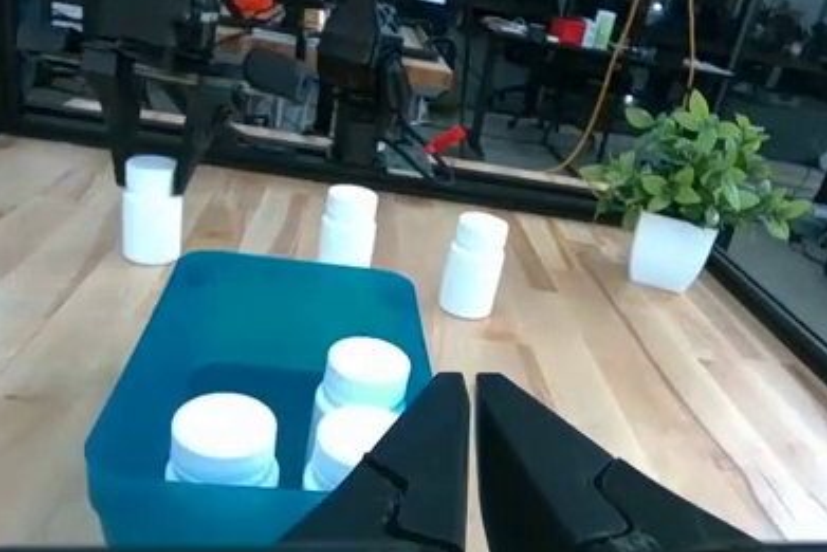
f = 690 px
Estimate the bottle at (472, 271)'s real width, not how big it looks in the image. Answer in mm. The breadth of the bottle at (472, 271) is about 37 mm.
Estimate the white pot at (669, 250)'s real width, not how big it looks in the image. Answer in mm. The breadth of the white pot at (669, 250) is about 60 mm.
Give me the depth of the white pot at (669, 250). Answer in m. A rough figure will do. The distance from the camera to the white pot at (669, 250) is 0.59 m.
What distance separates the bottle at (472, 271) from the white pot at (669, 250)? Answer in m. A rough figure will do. The bottle at (472, 271) and the white pot at (669, 250) are 0.21 m apart.
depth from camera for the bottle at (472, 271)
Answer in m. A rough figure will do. Looking through the camera, the bottle at (472, 271) is about 0.49 m away.
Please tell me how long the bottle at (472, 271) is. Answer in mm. The overall length of the bottle at (472, 271) works out to 74 mm.
